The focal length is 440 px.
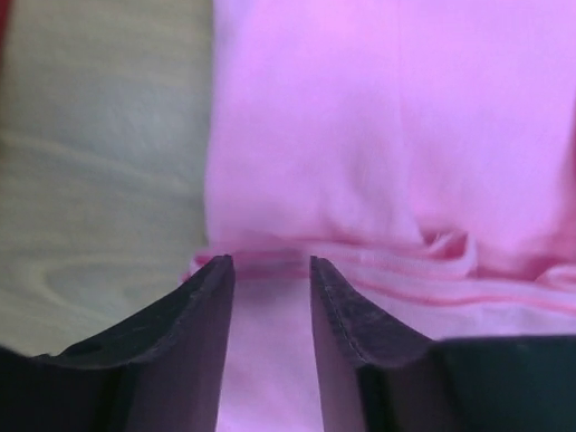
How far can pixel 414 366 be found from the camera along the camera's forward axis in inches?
1.54

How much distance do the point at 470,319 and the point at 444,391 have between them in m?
0.163

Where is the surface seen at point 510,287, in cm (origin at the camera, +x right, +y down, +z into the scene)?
(9.0, 2.9, 17.5)

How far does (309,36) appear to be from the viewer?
16.5cm

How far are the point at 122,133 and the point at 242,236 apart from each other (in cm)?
6.4

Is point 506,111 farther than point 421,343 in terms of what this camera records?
Yes

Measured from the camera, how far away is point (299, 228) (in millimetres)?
175

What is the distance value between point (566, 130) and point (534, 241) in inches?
1.79

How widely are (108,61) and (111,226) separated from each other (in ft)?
0.217

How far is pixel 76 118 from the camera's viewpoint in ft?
0.575

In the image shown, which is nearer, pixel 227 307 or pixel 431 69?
pixel 227 307

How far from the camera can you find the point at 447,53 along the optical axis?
169 mm

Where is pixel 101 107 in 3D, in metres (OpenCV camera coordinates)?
(-0.075, -0.044, 0.175)

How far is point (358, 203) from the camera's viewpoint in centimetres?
17.3

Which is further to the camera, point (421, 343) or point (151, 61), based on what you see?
point (151, 61)

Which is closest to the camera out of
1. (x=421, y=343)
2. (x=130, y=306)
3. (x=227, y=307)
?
(x=421, y=343)

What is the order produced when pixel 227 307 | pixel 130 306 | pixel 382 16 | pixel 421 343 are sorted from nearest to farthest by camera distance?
pixel 421 343 → pixel 227 307 → pixel 382 16 → pixel 130 306

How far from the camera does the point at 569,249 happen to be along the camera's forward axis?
175mm

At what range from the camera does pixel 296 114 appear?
0.169m

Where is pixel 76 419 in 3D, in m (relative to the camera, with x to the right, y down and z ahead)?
(-0.023, 0.022, 0.046)

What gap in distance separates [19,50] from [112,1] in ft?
0.137

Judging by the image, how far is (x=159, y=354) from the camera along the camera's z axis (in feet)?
0.227

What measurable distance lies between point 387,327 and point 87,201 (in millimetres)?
143
